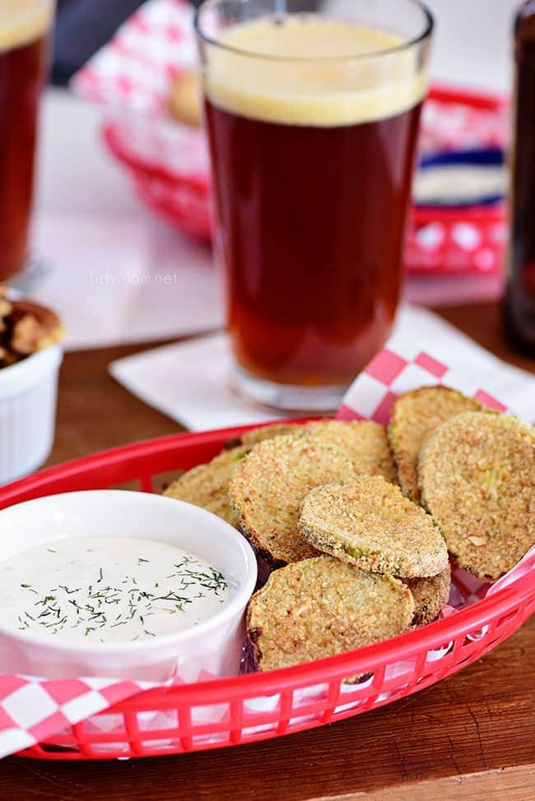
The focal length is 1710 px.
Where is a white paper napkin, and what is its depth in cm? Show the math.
Location: (189, 383)
Edge pixels: (112, 362), (286, 416)
Apparent span = √((286 − 112)² + (416 − 362)²) = 182 px
True span ≈ 7.5 cm
Depth = focal length × true span / apparent span = 1710 × 7.5 / 182 = 70.5 cm
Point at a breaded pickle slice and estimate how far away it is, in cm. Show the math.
Location: (324, 612)
Edge pixels: (247, 627), (410, 595)
Apparent span = √((410 − 247)² + (627 − 595)²) = 166 px
True span ≈ 4.7 cm
Depth = focal length × true span / apparent span = 1710 × 4.7 / 166 = 48.4 cm
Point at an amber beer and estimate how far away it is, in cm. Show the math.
Location: (310, 193)
Edge pixels: (310, 387), (314, 16)
Apparent span = √((314 − 310)² + (387 − 16)²) = 371 px
True span ≈ 14.2 cm
Depth = focal length × true span / apparent span = 1710 × 14.2 / 371 = 65.5 cm
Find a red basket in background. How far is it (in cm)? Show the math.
Location: (430, 231)
Edge pixels: (110, 149), (502, 205)
Apparent span = √((502 − 110)² + (205 − 149)²) = 396 px
True span ≈ 18.6 cm
Depth = focal length × true span / apparent span = 1710 × 18.6 / 396 = 80.3 cm
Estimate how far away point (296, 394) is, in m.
0.681
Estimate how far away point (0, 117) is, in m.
0.730
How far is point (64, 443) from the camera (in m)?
0.657
